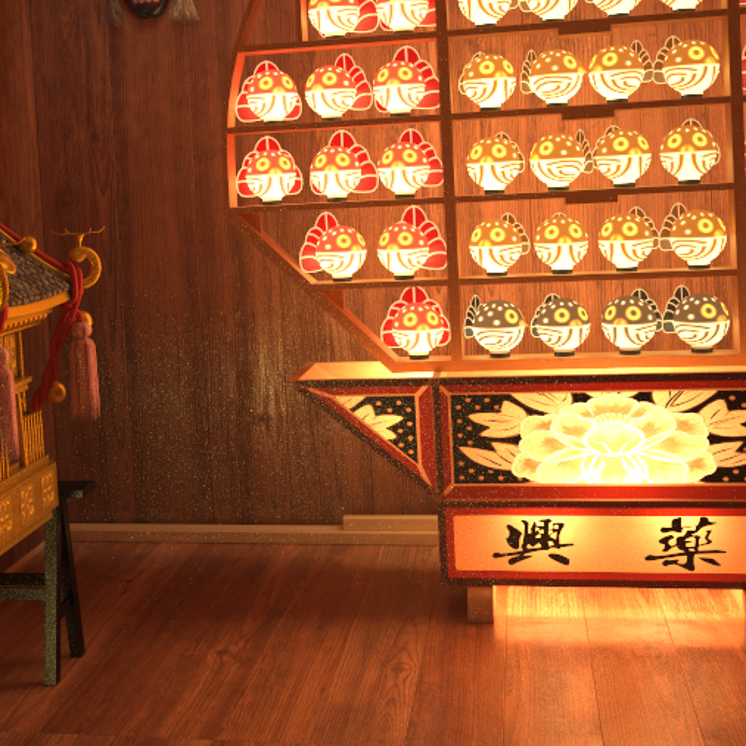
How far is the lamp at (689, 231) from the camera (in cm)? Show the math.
Opposite edges: (665, 216), (720, 253)
Real size ≈ 17.2 cm
Size in the image = √((720 - 665)² + (253 - 216)²) = 66 px
Focal length ≈ 1300 px
Distance from the camera = focal length × real size / size in the image = 1300 × 17.2 / 66 = 338.8 cm
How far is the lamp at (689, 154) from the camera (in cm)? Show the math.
Opposite edges: (668, 172), (709, 132)
Real size ≈ 14.9 cm
Size in the image = √((709 - 668)² + (172 - 132)²) = 57 px
Distance from the camera = focal length × real size / size in the image = 1300 × 14.9 / 57 = 339.8 cm
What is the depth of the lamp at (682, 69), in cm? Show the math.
Opposite edges: (652, 66), (720, 66)
Real size ≈ 17.4 cm
Size in the image = 720 - 652 = 68 px
Distance from the camera = focal length × real size / size in the image = 1300 × 17.4 / 68 = 332.6 cm
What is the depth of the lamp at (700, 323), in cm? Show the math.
Opposite edges: (669, 298), (724, 336)
Real size ≈ 17.4 cm
Size in the image = √((724 - 669)² + (336 - 298)²) = 67 px
Distance from the camera = focal length × real size / size in the image = 1300 × 17.4 / 67 = 337.6 cm
